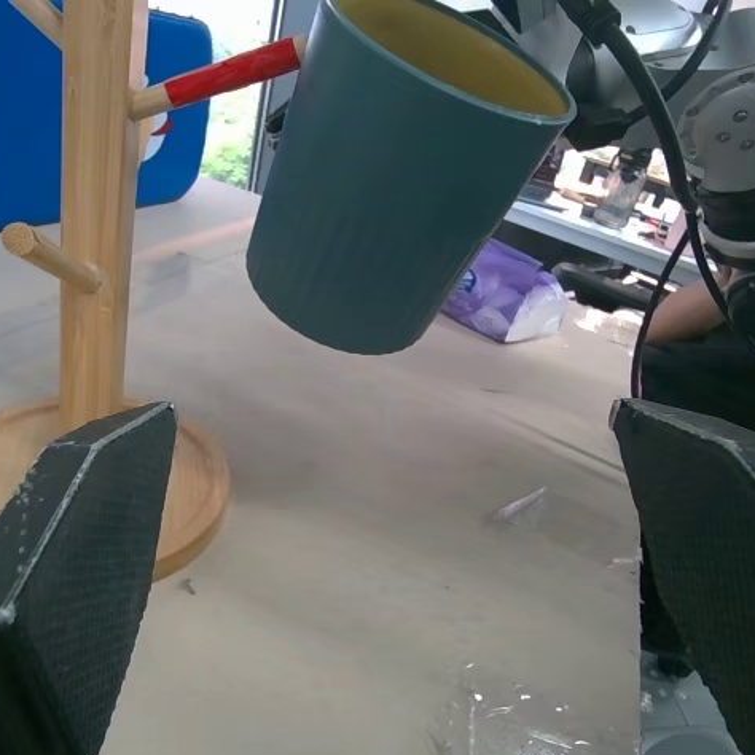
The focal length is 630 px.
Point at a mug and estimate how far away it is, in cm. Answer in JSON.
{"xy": [422, 120], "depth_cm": 17.6}
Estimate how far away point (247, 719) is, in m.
0.192
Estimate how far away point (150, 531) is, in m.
0.089
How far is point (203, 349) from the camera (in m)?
0.393
